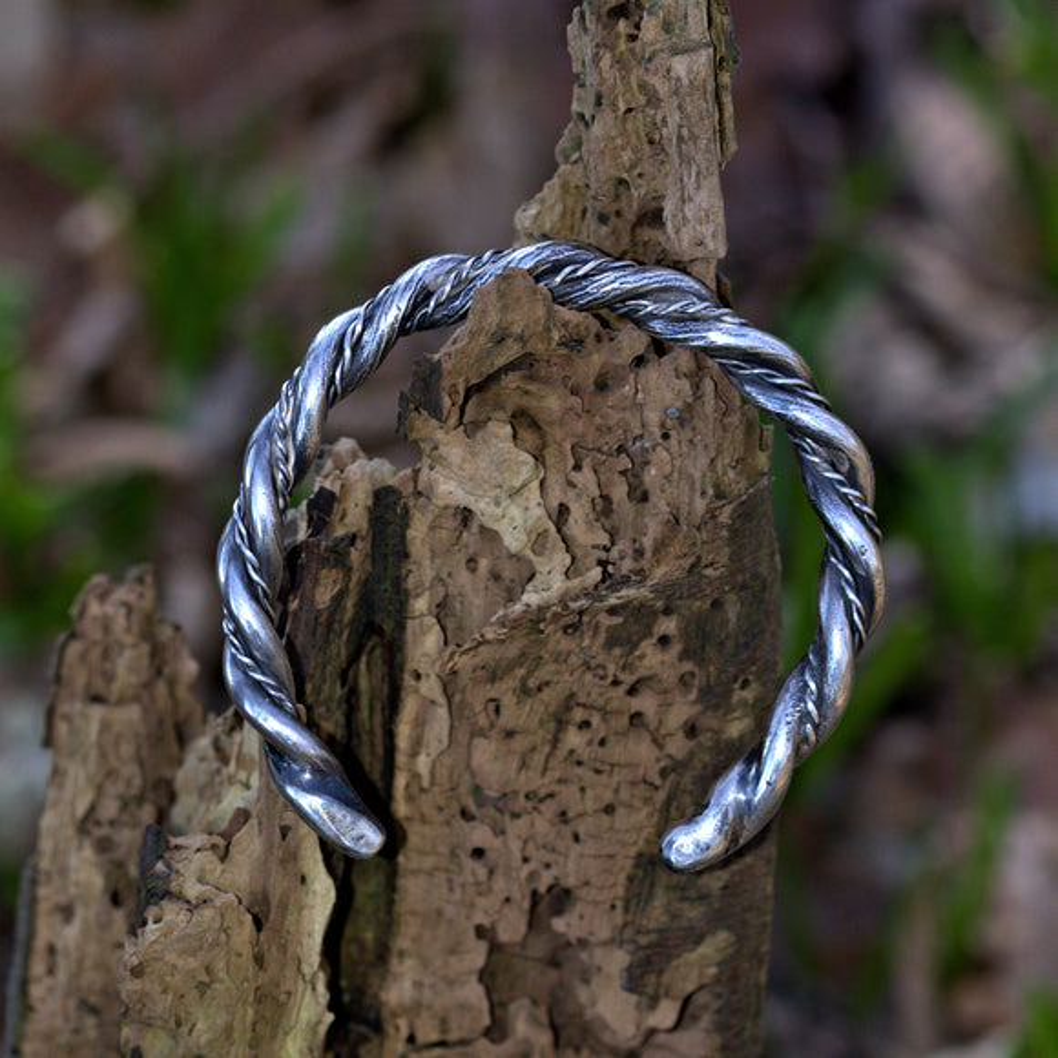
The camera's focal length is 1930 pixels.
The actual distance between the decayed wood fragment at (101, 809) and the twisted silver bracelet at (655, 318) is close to 92 millimetres.
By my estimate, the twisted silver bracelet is 192 millimetres from the camera.
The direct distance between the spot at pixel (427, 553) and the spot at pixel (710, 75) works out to 57 millimetres.
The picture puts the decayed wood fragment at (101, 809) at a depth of 231 millimetres.
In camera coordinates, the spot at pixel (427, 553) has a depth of 203 millimetres.
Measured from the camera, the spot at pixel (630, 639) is 203 millimetres away.
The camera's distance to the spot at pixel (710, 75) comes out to 194 millimetres.
